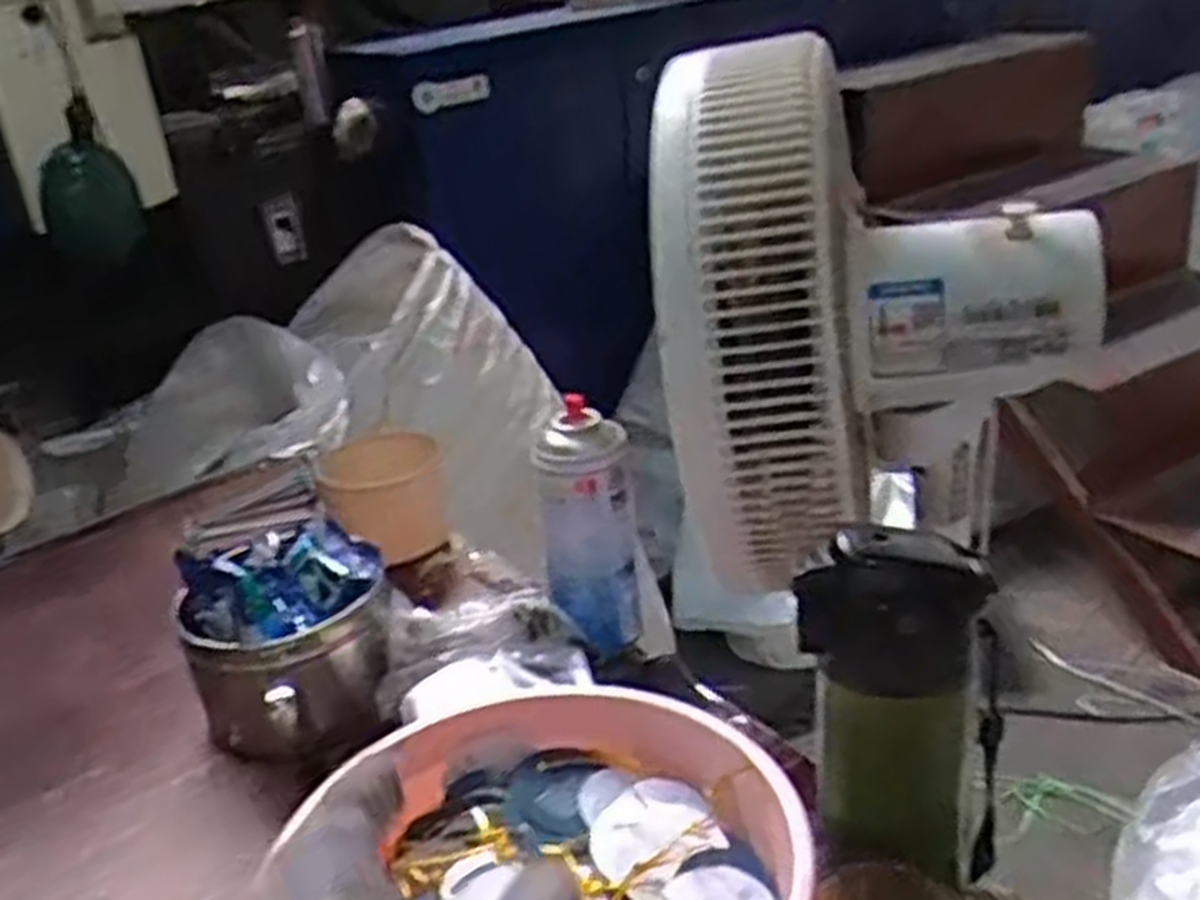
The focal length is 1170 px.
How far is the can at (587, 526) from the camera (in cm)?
79.9
